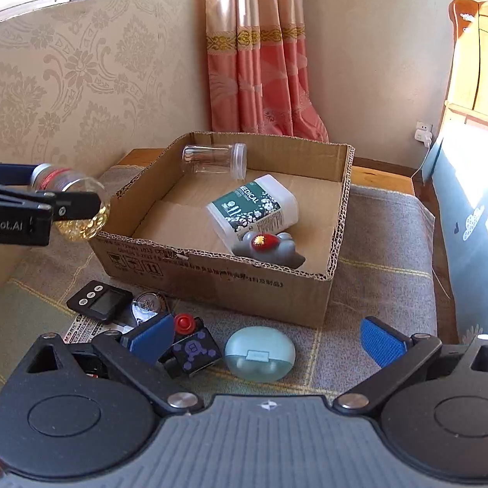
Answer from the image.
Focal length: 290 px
**If a tool must reach the black timer from the side not facing the grey toy, is that left or right, from the camera's view?**
Left.

**Which of the black timer or the red button at pixel [184, 323] does not have the other one to its left, from the camera's view?**
The black timer.

**Splitting the image with a vertical line between the grey toy and the blister pack, is the grey toy in the right or left part?**
Right.

